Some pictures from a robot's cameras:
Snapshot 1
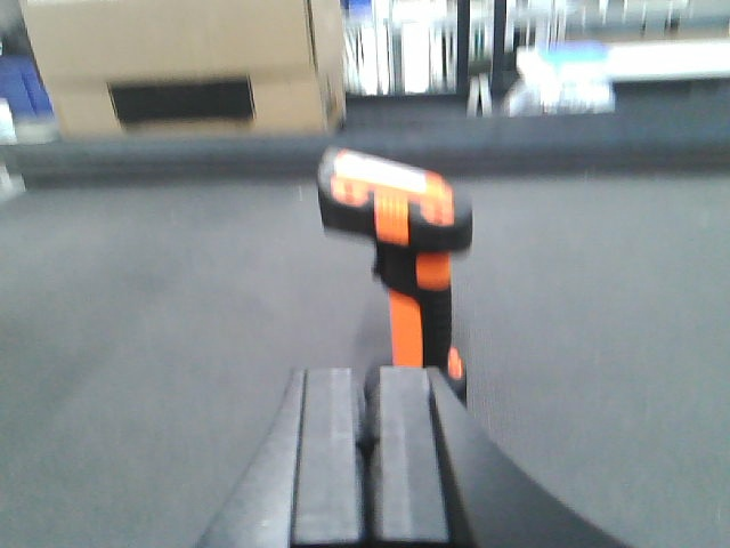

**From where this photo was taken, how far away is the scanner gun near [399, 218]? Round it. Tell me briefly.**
Looks like 35 centimeters.

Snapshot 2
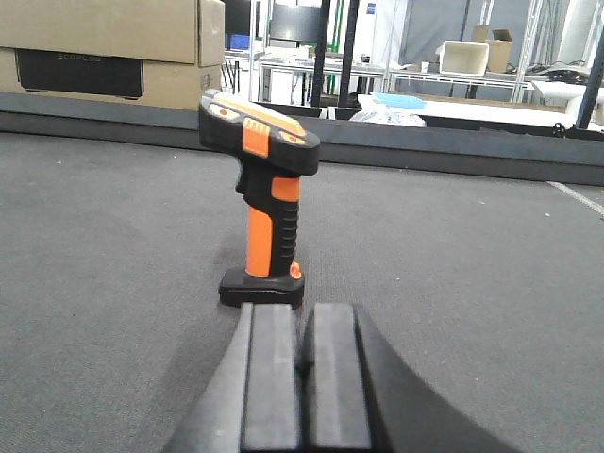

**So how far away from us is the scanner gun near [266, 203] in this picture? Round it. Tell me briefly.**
I'd say 40 centimeters.

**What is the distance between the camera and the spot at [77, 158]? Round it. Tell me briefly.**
About 83 centimeters.

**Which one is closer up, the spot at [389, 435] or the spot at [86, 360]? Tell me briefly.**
Going with the spot at [389, 435].

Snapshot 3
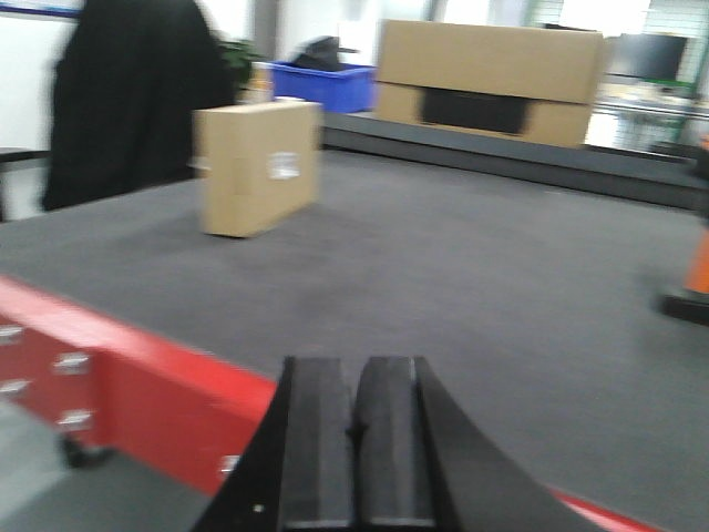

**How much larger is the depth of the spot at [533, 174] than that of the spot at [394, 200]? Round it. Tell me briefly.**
Something like 20 centimeters.

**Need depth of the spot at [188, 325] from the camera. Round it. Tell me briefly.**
46 centimeters, roughly.

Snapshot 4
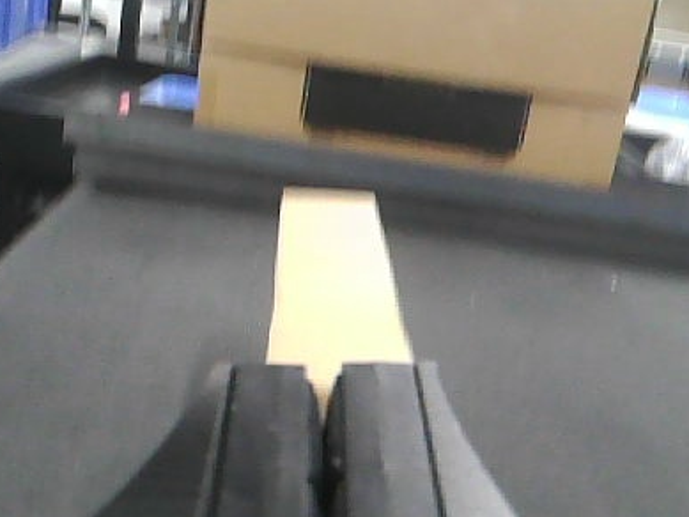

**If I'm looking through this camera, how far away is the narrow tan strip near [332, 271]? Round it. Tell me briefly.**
It's roughly 41 centimeters from the lens.

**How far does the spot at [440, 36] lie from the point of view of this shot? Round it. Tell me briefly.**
Approximately 91 centimeters.

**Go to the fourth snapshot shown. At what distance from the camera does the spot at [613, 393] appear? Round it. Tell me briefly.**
68 centimeters, roughly.

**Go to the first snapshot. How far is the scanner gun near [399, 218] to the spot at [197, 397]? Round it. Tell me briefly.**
Somewhere around 24 centimeters.

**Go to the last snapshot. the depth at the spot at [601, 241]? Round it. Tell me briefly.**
The camera is 97 centimeters from the spot at [601, 241].

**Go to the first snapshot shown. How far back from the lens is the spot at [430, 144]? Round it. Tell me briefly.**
Looks like 89 centimeters.

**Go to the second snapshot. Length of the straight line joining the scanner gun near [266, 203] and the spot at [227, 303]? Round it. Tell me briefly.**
Straight line: 10 centimeters.

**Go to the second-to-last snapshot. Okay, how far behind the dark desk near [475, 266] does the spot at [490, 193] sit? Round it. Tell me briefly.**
About 33 centimeters further away.

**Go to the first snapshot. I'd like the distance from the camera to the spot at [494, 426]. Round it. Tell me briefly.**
I'd say 41 centimeters.

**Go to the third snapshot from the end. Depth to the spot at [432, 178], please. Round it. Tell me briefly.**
Depth: 88 centimeters.

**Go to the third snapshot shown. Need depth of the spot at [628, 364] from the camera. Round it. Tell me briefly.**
Roughly 47 centimeters.

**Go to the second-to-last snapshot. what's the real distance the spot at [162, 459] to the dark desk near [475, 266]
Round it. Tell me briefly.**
Around 40 centimeters, point to point.

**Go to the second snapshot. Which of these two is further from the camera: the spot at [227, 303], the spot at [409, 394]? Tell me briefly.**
My answer is the spot at [227, 303].

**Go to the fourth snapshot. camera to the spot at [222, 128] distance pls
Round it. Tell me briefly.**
Maybe 92 centimeters.

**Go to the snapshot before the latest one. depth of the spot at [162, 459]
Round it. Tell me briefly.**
Looks like 39 centimeters.

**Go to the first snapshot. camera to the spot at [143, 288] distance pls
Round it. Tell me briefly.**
That's 64 centimeters.

